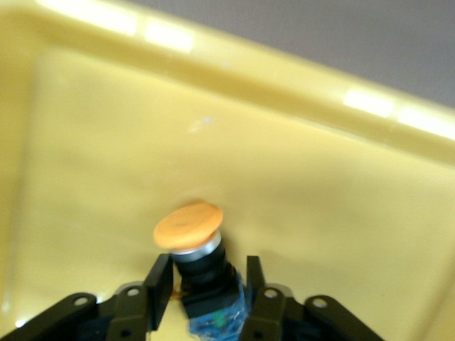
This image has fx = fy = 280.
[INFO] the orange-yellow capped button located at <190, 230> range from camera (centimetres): 14.0
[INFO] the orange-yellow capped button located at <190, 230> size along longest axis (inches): 1.5
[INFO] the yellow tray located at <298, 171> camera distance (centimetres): 16.2
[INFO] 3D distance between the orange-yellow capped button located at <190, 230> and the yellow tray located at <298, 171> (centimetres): 7.1
